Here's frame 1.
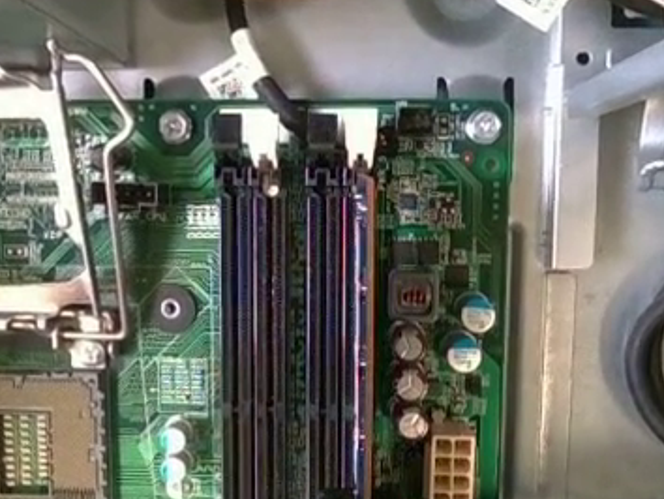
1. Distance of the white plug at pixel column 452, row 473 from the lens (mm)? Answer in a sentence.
In this image, the depth of the white plug at pixel column 452, row 473 is roughly 168 mm.
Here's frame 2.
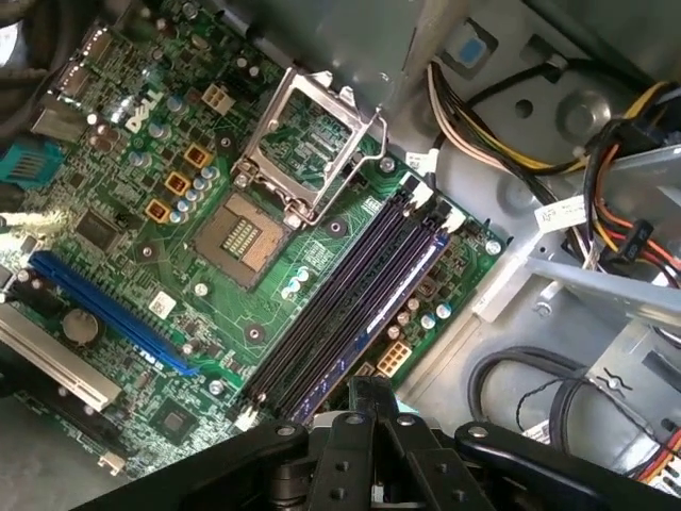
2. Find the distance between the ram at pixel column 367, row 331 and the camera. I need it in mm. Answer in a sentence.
Along the camera's viewing axis, the ram at pixel column 367, row 331 is 209 mm out.
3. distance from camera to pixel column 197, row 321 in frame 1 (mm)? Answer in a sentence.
Pixel column 197, row 321 in frame 1 lies at roughly 179 mm from the camera.
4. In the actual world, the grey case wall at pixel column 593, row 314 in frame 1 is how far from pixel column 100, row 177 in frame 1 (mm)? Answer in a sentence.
The direct distance between the grey case wall at pixel column 593, row 314 in frame 1 and pixel column 100, row 177 in frame 1 works out to 128 mm.
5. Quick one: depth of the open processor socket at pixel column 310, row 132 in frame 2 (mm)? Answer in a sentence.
The estimated depth of the open processor socket at pixel column 310, row 132 in frame 2 from the camera is 225 mm.
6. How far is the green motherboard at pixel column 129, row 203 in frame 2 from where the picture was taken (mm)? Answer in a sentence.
The range from the camera to the green motherboard at pixel column 129, row 203 in frame 2 is 233 mm.
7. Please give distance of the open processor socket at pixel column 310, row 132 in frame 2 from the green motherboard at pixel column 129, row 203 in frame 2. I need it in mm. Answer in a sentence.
The segment joining the open processor socket at pixel column 310, row 132 in frame 2 and the green motherboard at pixel column 129, row 203 in frame 2 has a length of 108 mm.
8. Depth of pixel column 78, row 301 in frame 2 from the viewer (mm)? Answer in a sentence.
The depth at pixel column 78, row 301 in frame 2 is 238 mm.
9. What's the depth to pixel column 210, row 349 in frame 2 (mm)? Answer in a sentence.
Seen from the camera, pixel column 210, row 349 in frame 2 lies at a depth of 237 mm.
